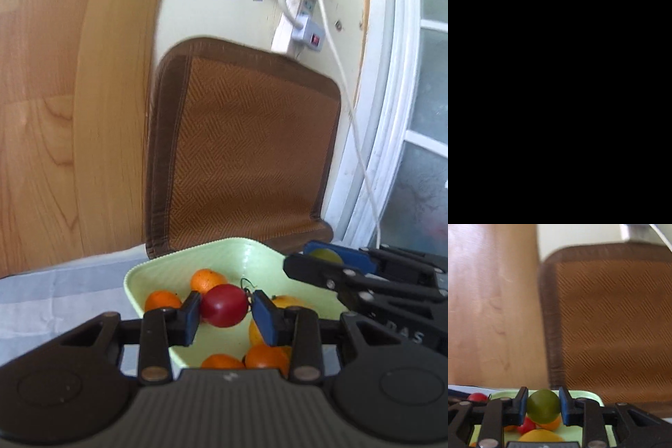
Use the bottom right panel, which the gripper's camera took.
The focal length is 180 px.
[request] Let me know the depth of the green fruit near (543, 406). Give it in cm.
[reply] 12.0 cm.
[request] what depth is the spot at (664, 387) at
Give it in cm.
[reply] 32.5 cm.
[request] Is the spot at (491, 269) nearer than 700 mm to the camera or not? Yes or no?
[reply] Yes.
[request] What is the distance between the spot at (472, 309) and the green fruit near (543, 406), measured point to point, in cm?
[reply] 36.4 cm.
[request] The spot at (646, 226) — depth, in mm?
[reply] 254 mm.
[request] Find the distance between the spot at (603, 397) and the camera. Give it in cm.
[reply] 35.0 cm.
